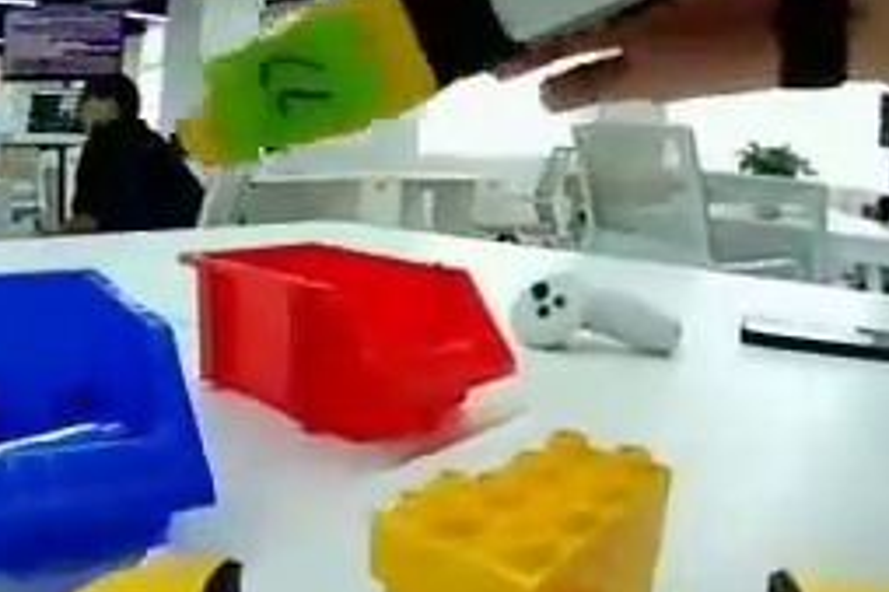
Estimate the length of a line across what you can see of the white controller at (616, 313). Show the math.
True size ≈ 12.5 cm
Opposite edges: (512, 310), (673, 315)
Size in the image = √((673 − 512)² + (315 − 310)²) = 161 px
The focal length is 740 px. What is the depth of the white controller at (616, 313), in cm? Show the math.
Depth = focal length × true size ÷ size in the image = 740 × 12.5 ÷ 161 = 57.5 cm
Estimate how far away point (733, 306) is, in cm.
78.4
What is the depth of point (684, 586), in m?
0.236
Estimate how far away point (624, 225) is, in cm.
193.0
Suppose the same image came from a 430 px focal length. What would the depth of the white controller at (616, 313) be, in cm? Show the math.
Depth = focal length × true size ÷ size in the image = 430 × 12.5 ÷ 161 = 33.4 cm
